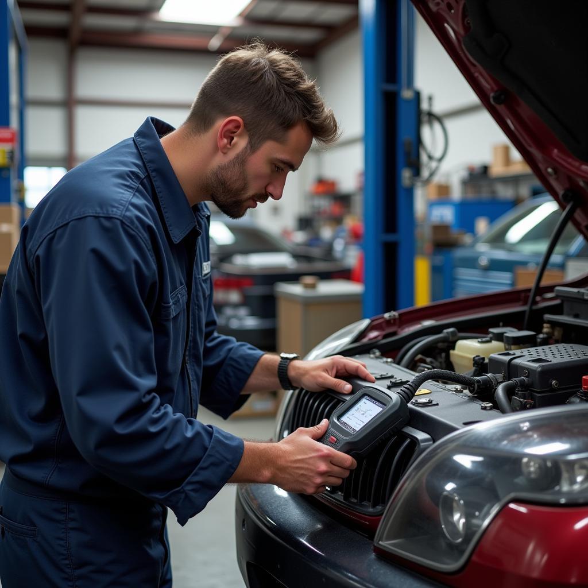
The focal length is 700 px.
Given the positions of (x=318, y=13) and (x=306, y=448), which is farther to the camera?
(x=318, y=13)

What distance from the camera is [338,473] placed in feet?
4.16

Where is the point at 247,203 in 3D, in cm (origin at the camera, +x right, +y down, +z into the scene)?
(-9, -18, 142)

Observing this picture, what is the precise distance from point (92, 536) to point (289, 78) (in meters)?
0.93

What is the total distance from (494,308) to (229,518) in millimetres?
1481

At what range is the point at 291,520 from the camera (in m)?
1.38

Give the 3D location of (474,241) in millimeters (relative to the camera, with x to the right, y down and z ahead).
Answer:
(1412, -411, 5496)

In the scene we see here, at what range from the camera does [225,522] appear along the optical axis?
9.34 ft

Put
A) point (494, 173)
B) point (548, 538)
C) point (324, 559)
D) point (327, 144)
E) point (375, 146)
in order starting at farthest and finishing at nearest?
point (494, 173)
point (375, 146)
point (327, 144)
point (324, 559)
point (548, 538)

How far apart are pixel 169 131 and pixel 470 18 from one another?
2.38 feet

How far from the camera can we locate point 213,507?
3000mm

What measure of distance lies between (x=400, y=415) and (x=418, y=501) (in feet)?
0.68

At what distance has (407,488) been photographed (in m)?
1.15

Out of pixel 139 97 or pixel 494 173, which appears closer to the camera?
pixel 494 173

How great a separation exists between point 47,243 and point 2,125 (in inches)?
137

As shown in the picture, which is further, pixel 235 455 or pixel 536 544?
pixel 235 455

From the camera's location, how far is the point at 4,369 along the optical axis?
1.30m

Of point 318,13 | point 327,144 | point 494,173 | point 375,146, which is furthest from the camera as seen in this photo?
point 318,13

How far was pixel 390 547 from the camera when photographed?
45.0 inches

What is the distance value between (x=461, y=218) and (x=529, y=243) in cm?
399

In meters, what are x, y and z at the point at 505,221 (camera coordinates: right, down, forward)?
(1.60, -0.55, 5.32)

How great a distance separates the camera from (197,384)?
1.52m

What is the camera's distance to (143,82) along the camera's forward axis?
48.0 ft
